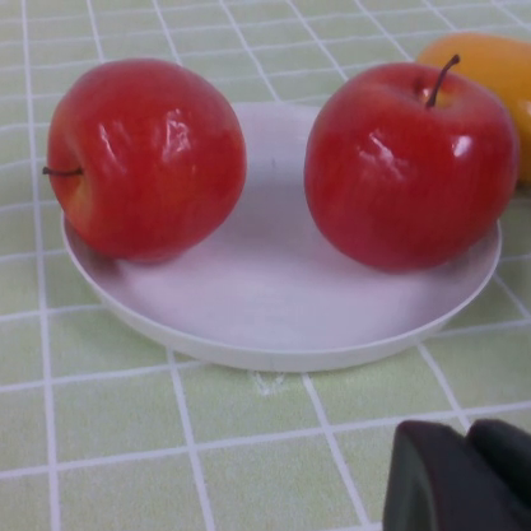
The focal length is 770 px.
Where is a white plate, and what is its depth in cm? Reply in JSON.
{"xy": [262, 298], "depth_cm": 31.8}
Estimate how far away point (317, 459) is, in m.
0.26
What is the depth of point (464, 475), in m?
0.09
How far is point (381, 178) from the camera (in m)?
0.28
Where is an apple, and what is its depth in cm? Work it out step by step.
Location: (413, 158)
Edge pixels: (399, 63), (424, 268)
Size in pixels = √((424 − 399)² + (268 − 63)²) = 207 px
Physical size ≈ 8.0 cm
Depth = focal length × physical size / size in pixels = 770 × 8.0 / 207 = 29.8 cm
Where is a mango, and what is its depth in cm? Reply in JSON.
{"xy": [526, 73], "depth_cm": 36.3}
